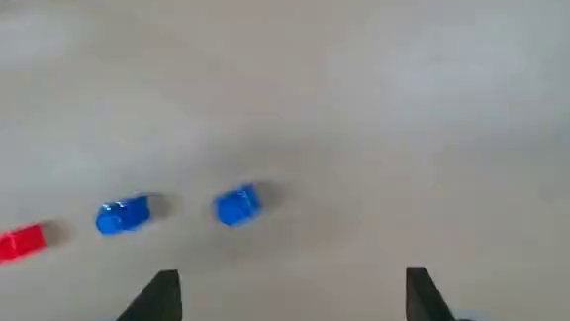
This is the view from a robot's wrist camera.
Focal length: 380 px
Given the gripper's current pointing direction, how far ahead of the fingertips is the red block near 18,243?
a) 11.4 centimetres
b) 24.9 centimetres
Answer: b
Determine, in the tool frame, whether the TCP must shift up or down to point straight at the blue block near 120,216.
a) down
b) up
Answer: a
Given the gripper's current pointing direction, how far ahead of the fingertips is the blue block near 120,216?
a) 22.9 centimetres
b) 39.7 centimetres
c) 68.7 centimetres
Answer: a
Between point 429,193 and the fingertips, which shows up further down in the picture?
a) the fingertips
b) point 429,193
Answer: a
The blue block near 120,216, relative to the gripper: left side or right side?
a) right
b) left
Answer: b
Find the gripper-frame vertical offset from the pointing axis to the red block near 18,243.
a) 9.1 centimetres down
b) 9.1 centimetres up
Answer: a
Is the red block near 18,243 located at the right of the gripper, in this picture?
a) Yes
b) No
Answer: b
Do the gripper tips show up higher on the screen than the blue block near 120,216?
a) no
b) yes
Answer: a
